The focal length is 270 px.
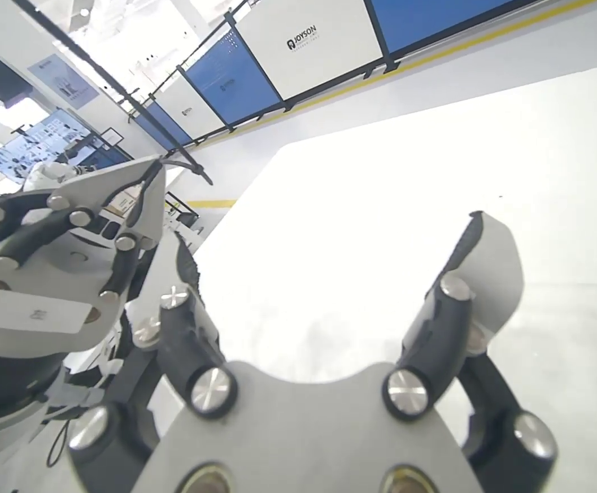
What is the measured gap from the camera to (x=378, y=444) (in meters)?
0.055

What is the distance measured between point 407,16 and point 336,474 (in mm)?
2497

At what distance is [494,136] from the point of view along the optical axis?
0.991 ft

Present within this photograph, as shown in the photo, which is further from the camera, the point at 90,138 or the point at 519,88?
the point at 90,138

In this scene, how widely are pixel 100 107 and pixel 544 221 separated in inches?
197.38

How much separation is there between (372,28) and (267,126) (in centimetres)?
134.2

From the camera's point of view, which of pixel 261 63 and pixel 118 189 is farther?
pixel 261 63

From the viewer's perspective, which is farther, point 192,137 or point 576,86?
point 192,137

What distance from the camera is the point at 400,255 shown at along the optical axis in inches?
11.74

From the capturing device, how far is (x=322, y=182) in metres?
0.482

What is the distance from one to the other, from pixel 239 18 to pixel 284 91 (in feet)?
2.395

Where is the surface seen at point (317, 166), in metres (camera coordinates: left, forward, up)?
(-0.048, 0.530, 0.174)

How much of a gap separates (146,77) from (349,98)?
364.4cm

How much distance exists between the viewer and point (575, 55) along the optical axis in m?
1.006

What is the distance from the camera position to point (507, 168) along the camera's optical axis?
0.887 ft

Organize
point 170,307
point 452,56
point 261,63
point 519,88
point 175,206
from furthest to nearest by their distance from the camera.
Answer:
point 261,63 → point 175,206 → point 452,56 → point 519,88 → point 170,307

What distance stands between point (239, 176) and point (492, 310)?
2433 mm

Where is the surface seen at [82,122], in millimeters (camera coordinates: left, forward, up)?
(2997, 3598, 1749)

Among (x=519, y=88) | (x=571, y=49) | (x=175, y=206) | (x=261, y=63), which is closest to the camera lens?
(x=519, y=88)

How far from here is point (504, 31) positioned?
53.22 inches

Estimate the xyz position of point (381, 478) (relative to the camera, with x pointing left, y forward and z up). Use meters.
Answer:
(-0.016, 0.051, -0.042)

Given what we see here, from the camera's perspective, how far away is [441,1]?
148.5 centimetres

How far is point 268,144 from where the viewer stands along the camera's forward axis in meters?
2.392
